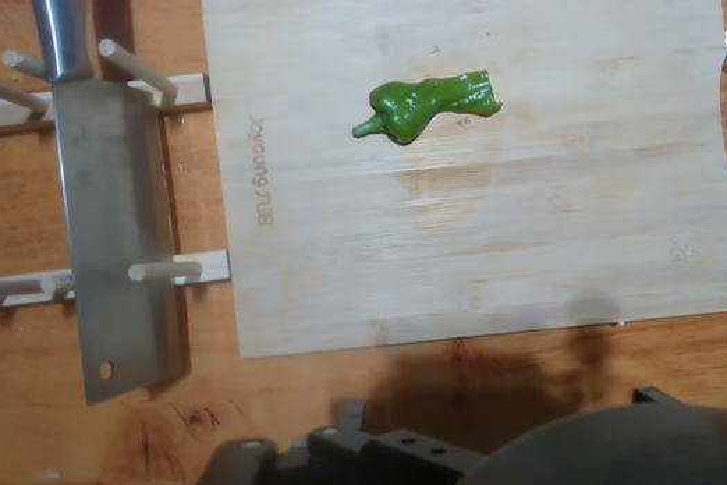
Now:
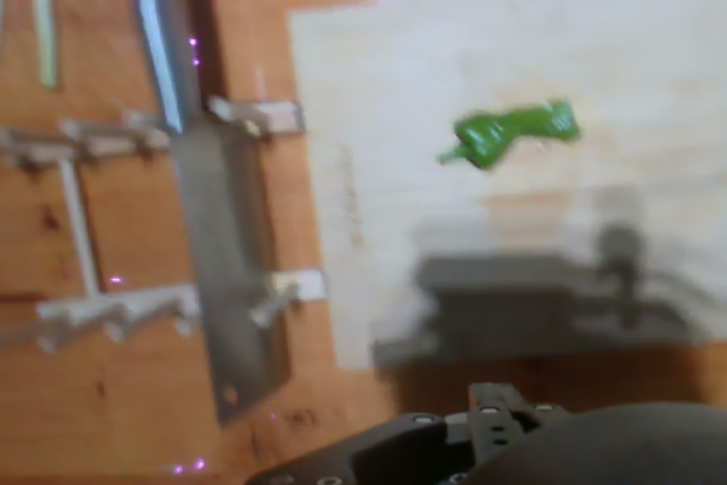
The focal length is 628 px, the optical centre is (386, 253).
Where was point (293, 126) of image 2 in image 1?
[201, 98]
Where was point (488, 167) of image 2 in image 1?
[405, 141]
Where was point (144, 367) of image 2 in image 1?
[25, 364]
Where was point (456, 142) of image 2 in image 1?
[372, 115]
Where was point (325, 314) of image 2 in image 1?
[229, 298]
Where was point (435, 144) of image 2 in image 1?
[352, 119]
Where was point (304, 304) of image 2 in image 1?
[206, 288]
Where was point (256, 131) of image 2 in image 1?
[158, 98]
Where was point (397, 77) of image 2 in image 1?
[309, 47]
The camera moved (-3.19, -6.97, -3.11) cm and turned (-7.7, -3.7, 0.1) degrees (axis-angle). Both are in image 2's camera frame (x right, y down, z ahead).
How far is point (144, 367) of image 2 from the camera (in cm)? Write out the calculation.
Match in image 1: (25, 364)
Lens distortion: small
Without the rotation = (25, 364) rotated by (7.7, 3.7, -0.1) degrees = (82, 277)
Disparity in y = 277 - 367 = -90 px
Pixels from centre = 277 - 253 = 24 px
Depth = (focal length * move down - pixels from centre * move ahead) / disparity = (628 * (-6.97) - 24 * (-3.11)) / (-90) = (-4377.16 - (-74.64)) / (-90) = -4302.52 / (-90) = 47.8 cm
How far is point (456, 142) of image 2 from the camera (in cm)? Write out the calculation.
Match in image 1: (372, 115)
Lens distortion: small
Without the rotation = (372, 115) rotated by (7.7, 3.7, -0.1) degrees = (413, 23)
Disparity in y = 23 - 142 = -119 px
Pixels from centre = 23 - 253 = -230 px
Depth = (focal length * move down - pixels from centre * move ahead) / disparity = (628 * (-6.97) - (-230) * (-3.11)) / (-119) = (-4377.16 - 715.3) / (-119) = -5092.46 / (-119) = 42.8 cm
